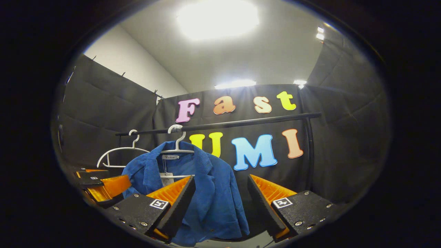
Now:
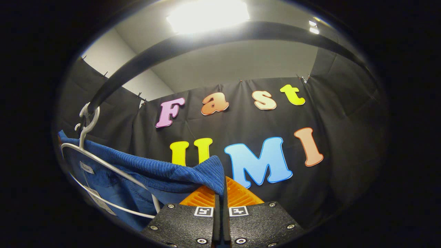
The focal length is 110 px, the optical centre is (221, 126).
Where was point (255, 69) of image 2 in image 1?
[258, 69]
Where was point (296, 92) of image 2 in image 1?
[290, 99]
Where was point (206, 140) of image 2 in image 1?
[218, 134]
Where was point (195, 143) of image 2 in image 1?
[209, 136]
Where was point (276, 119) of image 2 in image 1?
[270, 120]
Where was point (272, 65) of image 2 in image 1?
[275, 66]
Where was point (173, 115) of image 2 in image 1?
[191, 113]
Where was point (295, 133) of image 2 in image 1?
[283, 133]
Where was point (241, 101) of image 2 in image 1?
[245, 104]
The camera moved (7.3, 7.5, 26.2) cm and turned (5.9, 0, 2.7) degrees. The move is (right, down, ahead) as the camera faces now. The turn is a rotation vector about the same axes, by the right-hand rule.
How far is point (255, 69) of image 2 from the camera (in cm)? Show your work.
Match in image 1: (258, 69)
Lens distortion: too large to triangulate
Depth by eye ~ 188.3 cm
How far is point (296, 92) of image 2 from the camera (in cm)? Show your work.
Match in image 1: (290, 99)
Lens distortion: too large to triangulate
Depth by eye ~ 77.3 cm
